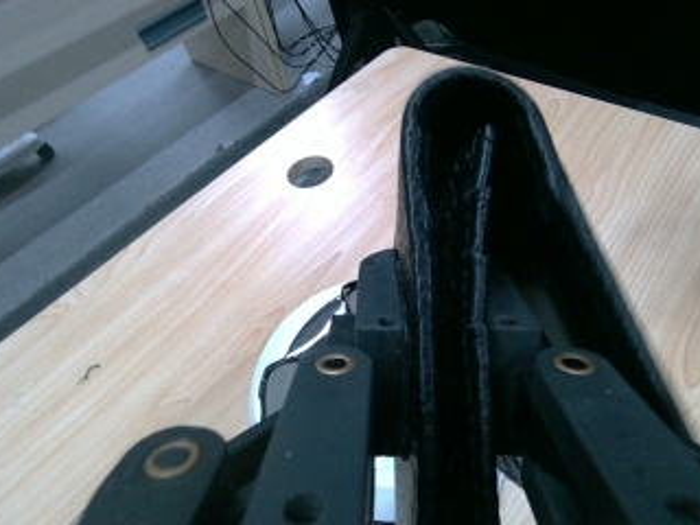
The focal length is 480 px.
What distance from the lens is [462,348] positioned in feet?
0.27

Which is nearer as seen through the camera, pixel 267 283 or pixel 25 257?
pixel 267 283

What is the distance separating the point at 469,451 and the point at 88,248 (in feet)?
4.86

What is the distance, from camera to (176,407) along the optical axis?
1.181 ft

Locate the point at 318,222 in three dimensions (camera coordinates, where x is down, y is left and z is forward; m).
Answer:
(-0.038, 0.029, 0.451)

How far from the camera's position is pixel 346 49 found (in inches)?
56.32

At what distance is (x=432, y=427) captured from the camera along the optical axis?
0.08 m

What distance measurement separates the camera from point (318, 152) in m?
0.52

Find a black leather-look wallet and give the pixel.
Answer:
(484, 197)

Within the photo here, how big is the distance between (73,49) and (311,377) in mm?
1393

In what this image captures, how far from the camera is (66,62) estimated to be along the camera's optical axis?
1182mm

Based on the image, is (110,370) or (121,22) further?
(121,22)

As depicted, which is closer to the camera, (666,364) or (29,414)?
(666,364)

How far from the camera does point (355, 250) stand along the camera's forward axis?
42.1cm

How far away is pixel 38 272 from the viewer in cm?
133.7

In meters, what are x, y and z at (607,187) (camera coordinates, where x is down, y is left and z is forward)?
(-0.068, -0.231, 0.411)

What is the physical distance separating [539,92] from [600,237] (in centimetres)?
21.2

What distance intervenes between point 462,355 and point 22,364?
0.45 meters
